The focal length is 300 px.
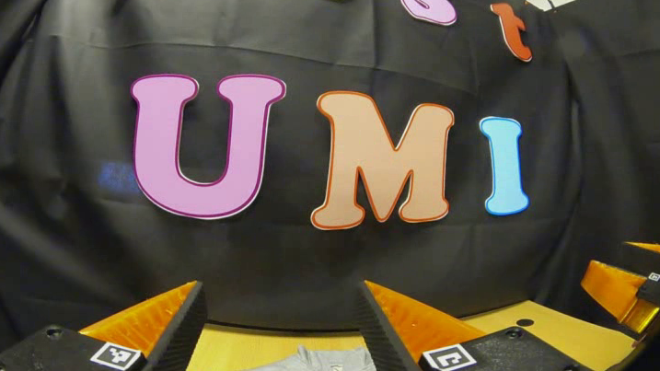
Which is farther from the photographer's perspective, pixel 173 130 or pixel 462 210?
pixel 462 210

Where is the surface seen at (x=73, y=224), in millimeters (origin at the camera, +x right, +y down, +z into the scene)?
(-527, 113, 440)

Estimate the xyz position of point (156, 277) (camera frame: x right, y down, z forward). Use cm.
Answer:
(-35.8, 23.6, 52.2)

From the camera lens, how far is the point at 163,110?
0.49 meters

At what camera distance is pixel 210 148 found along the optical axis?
1.725 feet

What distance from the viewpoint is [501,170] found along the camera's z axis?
64.4 cm

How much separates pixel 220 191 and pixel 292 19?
0.47 meters

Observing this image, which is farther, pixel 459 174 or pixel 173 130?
pixel 459 174

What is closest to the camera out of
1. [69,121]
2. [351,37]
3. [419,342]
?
[419,342]

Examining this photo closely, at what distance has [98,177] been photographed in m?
0.46

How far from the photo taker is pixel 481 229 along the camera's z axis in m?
0.63

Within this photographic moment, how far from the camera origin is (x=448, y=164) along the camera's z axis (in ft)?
2.05

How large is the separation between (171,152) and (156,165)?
4.4 centimetres

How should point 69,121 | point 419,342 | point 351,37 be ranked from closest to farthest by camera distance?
1. point 419,342
2. point 69,121
3. point 351,37

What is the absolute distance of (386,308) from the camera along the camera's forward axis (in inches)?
4.82

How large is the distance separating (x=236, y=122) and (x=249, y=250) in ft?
0.93

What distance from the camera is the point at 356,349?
521 mm

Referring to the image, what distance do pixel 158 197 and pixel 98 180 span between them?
143 millimetres

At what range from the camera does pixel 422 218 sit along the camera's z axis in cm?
61.2

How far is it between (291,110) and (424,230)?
402 millimetres

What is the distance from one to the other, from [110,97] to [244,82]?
29.5 cm

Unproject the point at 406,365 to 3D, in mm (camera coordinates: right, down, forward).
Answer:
(27, 66, 76)

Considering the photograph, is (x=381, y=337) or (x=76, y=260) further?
(x=76, y=260)
